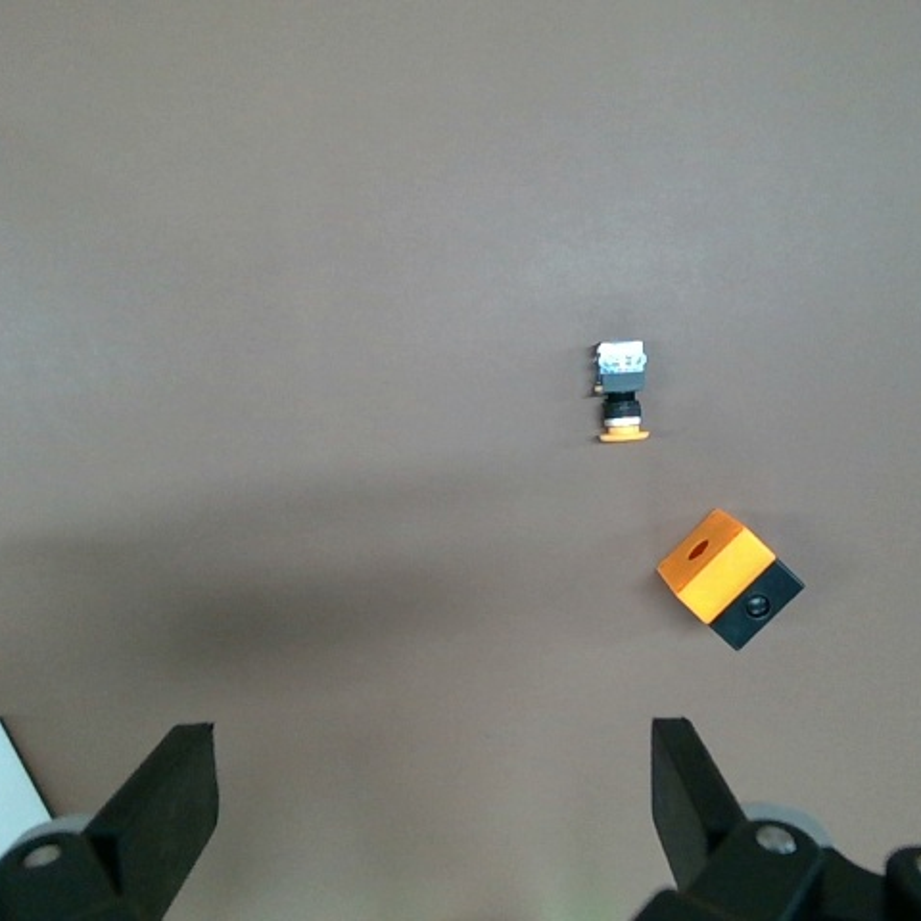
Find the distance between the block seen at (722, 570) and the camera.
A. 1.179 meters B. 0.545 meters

B

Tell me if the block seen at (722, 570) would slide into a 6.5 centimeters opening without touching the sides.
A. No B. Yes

A

